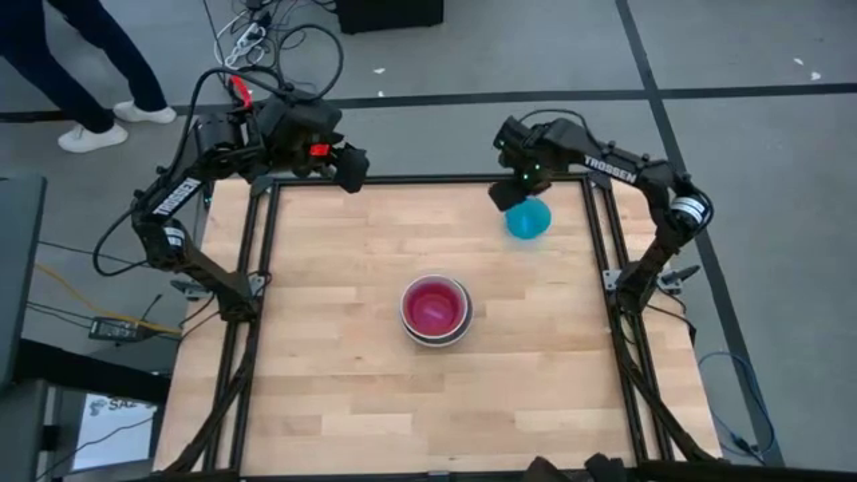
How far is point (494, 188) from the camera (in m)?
0.915
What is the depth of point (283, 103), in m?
0.528
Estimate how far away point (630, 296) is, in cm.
92.2
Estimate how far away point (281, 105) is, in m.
0.529
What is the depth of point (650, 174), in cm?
68.5
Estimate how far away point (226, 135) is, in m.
0.537
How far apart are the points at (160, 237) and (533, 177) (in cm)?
66.9
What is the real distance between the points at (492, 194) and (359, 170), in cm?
36.5
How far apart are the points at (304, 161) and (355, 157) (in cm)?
7.5
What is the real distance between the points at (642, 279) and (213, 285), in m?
0.869
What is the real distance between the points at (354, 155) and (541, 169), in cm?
38.0
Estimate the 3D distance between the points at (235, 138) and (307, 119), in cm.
9.7
